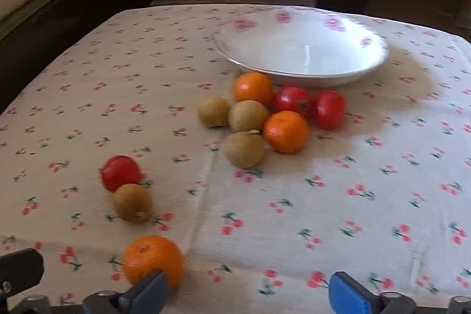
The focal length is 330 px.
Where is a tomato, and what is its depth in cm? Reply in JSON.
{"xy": [330, 108], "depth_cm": 24.8}
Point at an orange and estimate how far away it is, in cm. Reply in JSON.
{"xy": [147, 254], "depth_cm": 16.6}
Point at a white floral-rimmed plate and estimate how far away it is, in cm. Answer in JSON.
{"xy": [293, 44], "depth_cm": 34.3}
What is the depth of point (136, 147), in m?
0.252
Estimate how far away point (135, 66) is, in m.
0.329
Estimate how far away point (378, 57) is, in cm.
28.8
